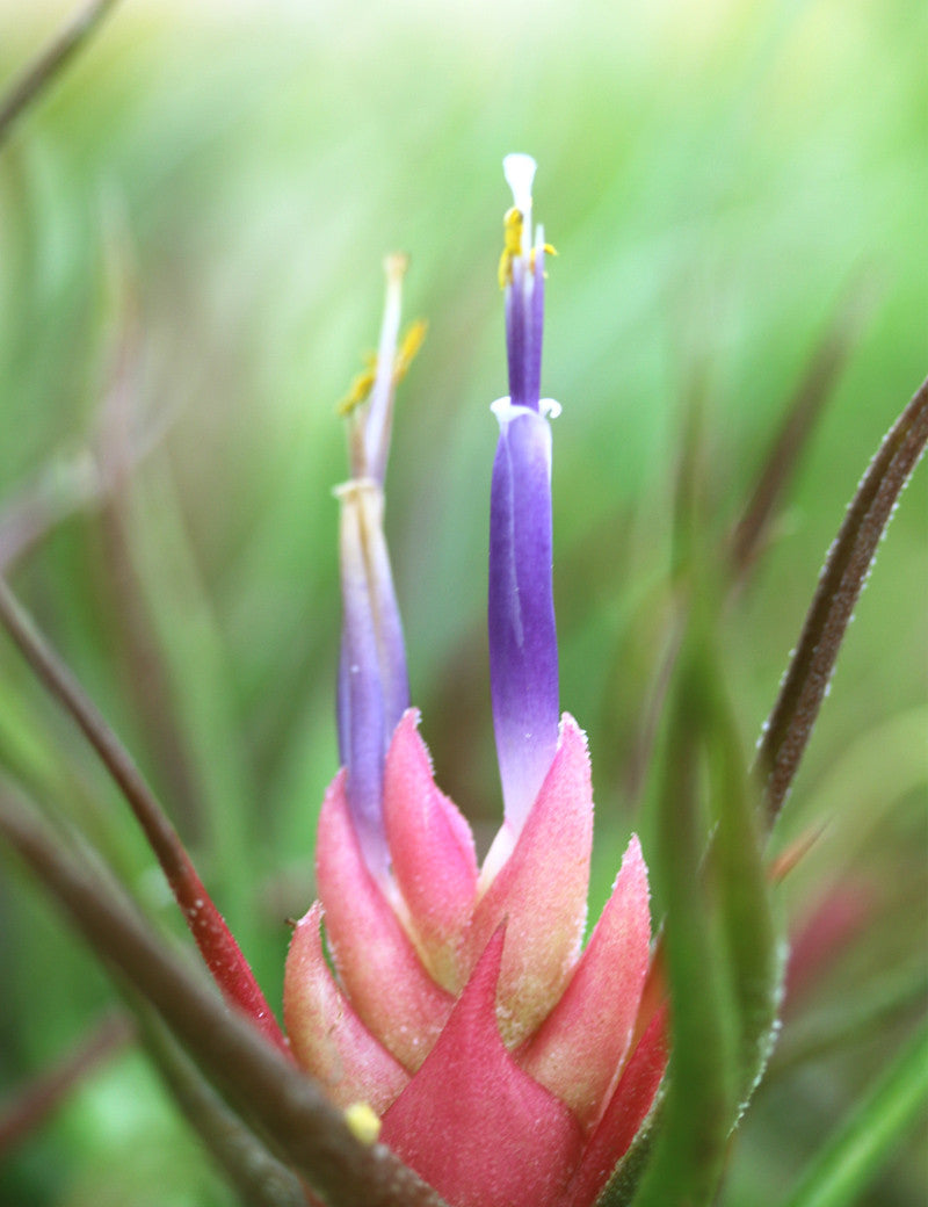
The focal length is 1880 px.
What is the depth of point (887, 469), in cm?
9.2
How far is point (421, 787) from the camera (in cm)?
10.2
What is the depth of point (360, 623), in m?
0.106
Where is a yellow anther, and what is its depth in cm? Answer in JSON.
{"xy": [510, 244], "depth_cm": 10.5}
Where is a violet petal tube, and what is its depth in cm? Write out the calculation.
Location: (524, 608)
Edges: (516, 405), (520, 825)
Span in the image = √((520 - 516)² + (825 - 405)²) = 420 px
Real span ≈ 2.3 cm
Distance from the camera = focal length × real span / span in the image = 1880 × 2.3 / 420 = 10.3 cm
